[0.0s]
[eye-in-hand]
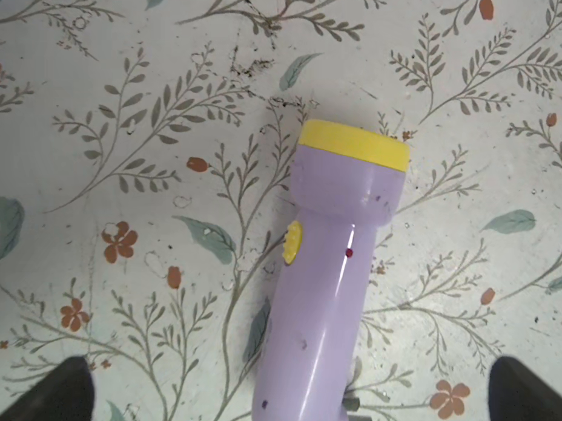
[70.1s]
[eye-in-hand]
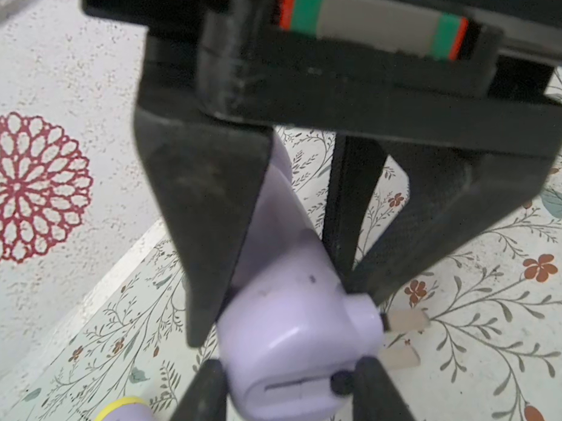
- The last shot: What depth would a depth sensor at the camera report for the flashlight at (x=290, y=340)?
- 9.2 centimeters
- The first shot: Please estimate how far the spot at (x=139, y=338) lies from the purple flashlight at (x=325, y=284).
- 9.2 centimeters
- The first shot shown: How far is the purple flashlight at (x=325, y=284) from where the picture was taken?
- 16.0 centimeters
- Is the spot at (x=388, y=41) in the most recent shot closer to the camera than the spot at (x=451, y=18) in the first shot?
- Yes
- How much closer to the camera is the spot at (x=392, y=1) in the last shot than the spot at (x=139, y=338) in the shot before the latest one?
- 14.3 centimeters
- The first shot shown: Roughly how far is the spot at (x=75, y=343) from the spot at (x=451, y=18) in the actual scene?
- 22.4 centimeters
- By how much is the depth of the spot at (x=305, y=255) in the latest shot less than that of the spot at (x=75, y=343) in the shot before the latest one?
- 9.0 centimeters
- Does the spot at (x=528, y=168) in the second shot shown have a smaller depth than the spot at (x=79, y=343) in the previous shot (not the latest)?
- Yes
